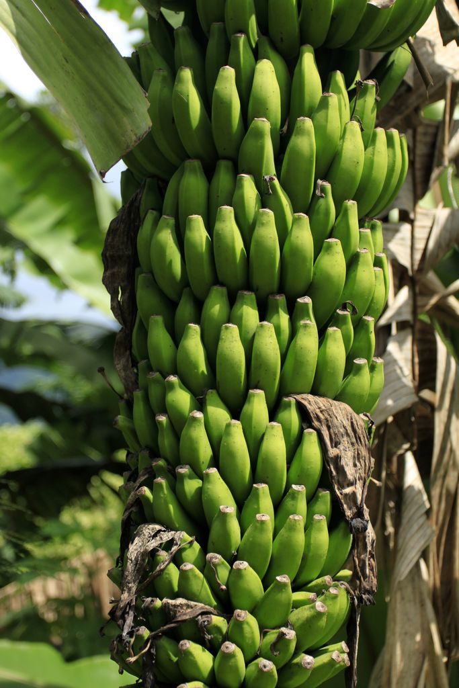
| farther object (the spot at pixel column 313, row 480 | the spot at pixel column 395, row 320) | the spot at pixel column 395, row 320 |
| the unripe banana at column 192, row 118 depth (from camera) | 117.4 cm |
| the spot at pixel column 313, row 480 → the unripe banana at column 192, row 118 length | 42.2 cm |
| depth at the spot at pixel column 261, row 564 | 109.1 cm |
| depth reading for the spot at pixel column 300, row 249 | 114.0 cm |
